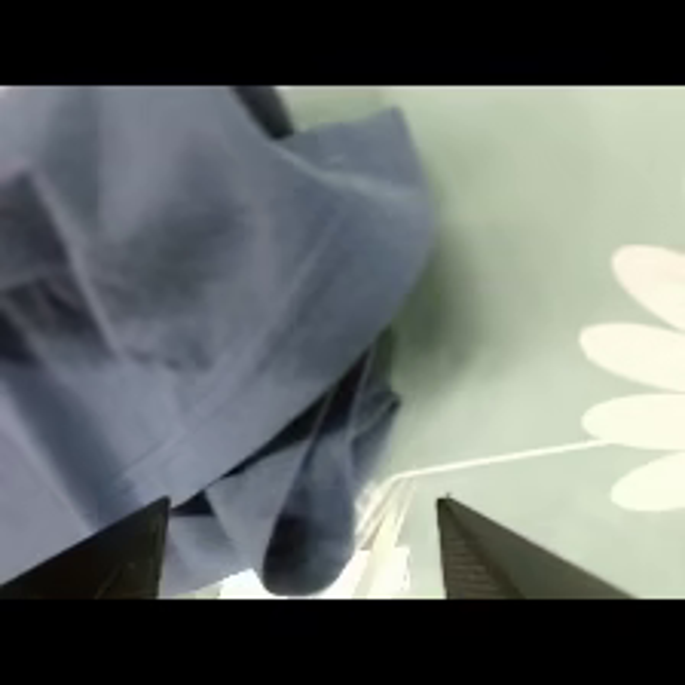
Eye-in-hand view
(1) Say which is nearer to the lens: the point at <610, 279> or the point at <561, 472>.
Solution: The point at <610, 279>
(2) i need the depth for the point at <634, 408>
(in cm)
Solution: 18.1 cm
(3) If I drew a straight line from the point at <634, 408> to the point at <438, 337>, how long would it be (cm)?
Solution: 5.3 cm
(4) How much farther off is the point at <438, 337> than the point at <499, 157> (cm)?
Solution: 2.7 cm
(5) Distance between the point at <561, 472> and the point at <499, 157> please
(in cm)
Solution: 8.9 cm
